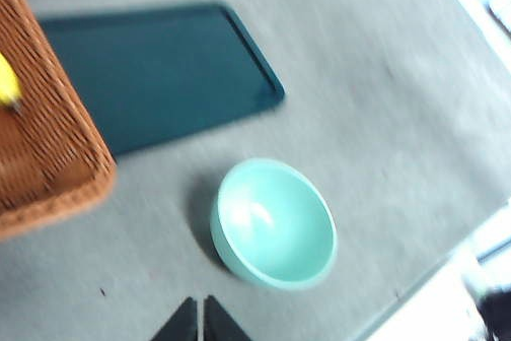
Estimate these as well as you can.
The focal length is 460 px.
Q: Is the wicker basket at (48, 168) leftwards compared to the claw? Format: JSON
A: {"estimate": true}
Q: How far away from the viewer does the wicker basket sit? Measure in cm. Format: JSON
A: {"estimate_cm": 37.4}
